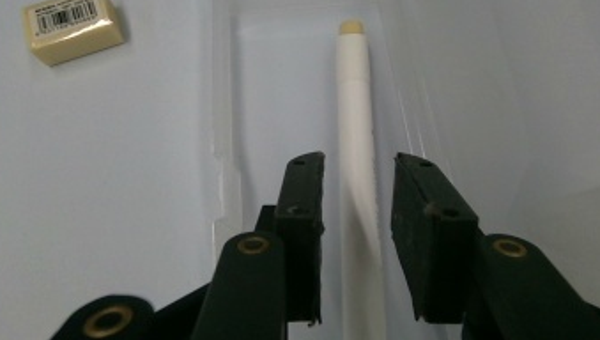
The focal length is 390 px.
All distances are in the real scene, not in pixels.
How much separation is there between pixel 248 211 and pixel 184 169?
0.030 meters

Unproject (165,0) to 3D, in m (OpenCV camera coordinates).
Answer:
(-0.060, -0.076, 0.173)

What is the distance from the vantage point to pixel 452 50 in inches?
6.23

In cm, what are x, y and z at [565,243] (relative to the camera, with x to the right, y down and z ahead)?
(9.3, 2.6, 13.0)

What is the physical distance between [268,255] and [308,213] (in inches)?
0.47

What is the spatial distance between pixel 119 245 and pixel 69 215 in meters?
0.023

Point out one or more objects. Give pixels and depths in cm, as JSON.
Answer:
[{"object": "eraser", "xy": [73, 23], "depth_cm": 15.5}, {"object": "pen", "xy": [358, 121], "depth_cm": 13.5}]

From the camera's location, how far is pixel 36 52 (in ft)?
0.507

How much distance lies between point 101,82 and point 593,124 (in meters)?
0.199

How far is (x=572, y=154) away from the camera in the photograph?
0.462 feet

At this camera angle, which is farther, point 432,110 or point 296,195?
point 432,110

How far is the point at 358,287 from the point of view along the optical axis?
0.389ft

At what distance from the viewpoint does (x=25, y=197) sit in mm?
146

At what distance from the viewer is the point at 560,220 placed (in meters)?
0.133

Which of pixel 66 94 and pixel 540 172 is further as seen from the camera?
pixel 66 94

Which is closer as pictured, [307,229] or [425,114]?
[307,229]

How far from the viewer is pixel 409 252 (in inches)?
3.26

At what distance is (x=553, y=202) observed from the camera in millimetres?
135
